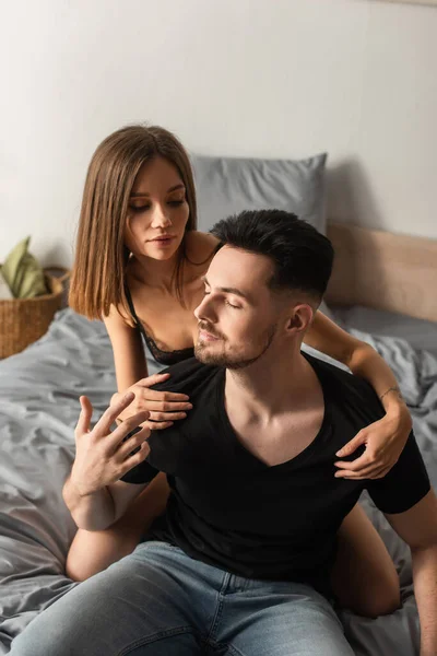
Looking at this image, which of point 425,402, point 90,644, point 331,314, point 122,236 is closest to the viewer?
point 90,644

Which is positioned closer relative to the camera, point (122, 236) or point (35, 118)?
point (122, 236)

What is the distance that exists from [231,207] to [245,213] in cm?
142

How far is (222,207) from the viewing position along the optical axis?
2684 millimetres

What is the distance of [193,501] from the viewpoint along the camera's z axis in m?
1.33

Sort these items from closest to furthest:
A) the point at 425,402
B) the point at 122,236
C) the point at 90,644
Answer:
the point at 90,644
the point at 122,236
the point at 425,402

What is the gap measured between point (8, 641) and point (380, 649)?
0.60 m

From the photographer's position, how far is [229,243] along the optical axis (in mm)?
1254

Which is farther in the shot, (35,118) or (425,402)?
(35,118)

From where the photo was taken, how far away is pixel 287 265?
123 centimetres

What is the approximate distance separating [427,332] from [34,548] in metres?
1.55

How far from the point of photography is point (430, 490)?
1.29m

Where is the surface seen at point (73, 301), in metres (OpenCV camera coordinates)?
(-0.31, -0.06, 1.73)

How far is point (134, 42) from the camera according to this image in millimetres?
2854

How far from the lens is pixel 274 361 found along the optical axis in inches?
50.0

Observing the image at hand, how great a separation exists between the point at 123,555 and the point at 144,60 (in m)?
1.96

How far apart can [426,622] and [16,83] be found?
246cm

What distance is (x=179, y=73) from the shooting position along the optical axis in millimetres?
2855

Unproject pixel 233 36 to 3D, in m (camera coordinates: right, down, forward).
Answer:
(0.05, -0.98, 2.75)

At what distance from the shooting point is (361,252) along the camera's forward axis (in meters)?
2.80

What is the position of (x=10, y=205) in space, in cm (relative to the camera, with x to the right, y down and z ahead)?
(-81, -48, 319)

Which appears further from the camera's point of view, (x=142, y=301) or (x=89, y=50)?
(x=89, y=50)

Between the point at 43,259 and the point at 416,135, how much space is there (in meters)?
1.50
